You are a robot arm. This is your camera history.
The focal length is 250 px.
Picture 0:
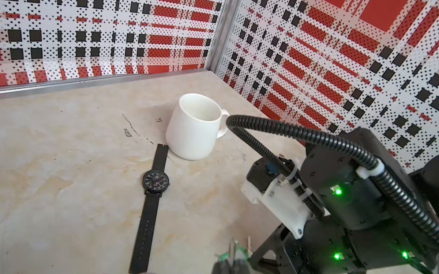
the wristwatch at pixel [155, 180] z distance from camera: 39.6 cm
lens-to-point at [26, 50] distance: 47.6 cm
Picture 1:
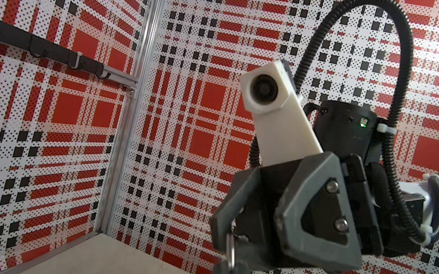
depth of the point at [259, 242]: 16.5 cm
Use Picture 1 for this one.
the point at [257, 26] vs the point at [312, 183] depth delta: 58.6 cm
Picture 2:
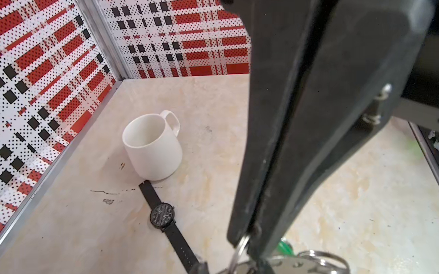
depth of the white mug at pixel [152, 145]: 41.8 cm
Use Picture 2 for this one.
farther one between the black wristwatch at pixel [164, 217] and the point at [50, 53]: the point at [50, 53]
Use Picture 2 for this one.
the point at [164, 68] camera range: 77.3 cm
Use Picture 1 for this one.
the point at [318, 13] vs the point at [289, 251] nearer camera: the point at [289, 251]
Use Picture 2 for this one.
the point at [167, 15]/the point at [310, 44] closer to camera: the point at [310, 44]
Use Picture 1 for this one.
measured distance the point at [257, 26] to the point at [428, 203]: 59.7 cm
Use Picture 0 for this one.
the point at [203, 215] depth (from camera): 38.5 cm
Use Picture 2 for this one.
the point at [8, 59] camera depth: 50.2 cm
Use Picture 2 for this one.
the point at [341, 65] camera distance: 6.3 cm
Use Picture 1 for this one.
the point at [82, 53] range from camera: 60.6 cm
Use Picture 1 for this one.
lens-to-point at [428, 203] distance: 26.4 cm
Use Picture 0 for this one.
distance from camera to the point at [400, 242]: 20.0 cm
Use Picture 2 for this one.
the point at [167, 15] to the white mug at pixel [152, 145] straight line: 39.4 cm
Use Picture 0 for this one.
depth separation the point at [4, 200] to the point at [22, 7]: 12.0 cm
